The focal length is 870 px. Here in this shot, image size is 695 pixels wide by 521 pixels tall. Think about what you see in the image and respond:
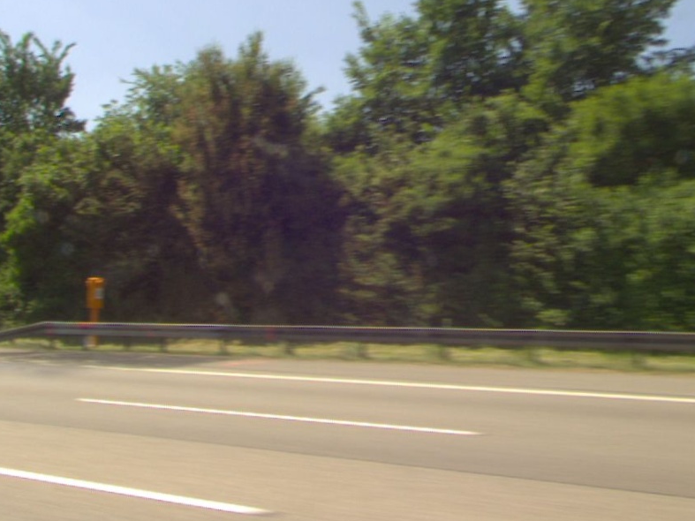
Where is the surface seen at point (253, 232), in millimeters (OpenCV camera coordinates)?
(-3307, -934, 30542)

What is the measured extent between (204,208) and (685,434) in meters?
22.1

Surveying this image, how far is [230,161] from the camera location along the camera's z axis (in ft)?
96.9

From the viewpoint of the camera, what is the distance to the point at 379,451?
806cm

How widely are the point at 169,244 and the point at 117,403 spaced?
2023 centimetres

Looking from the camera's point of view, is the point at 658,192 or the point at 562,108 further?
the point at 562,108

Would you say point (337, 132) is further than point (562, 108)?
Yes

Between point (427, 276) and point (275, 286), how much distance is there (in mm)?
5878

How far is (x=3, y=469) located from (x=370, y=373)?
9094mm

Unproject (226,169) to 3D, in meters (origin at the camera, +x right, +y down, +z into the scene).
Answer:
(-4.11, -2.95, 29.65)

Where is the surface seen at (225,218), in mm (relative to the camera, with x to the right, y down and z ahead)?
(-4105, -1370, 29461)

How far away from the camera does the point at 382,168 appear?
97.6ft

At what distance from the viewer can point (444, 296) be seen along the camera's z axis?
24828mm

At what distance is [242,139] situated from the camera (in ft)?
97.4

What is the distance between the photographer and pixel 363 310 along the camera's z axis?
26.1m

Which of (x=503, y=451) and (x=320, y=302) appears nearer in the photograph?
(x=503, y=451)

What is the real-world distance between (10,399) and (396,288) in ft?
48.4

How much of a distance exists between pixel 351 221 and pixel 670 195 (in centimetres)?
997

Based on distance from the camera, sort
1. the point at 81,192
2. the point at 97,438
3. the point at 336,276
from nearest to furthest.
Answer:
the point at 97,438, the point at 336,276, the point at 81,192

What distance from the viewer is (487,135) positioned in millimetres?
26561

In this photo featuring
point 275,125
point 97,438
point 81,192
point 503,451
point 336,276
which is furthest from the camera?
point 81,192

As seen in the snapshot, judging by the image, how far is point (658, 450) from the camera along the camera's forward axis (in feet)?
26.6

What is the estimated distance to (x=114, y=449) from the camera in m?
8.36
